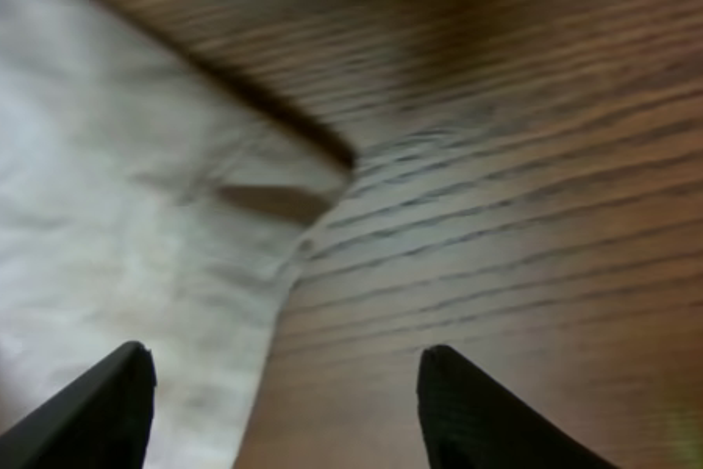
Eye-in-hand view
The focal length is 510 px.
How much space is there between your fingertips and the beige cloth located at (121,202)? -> Around 3.1 inches.
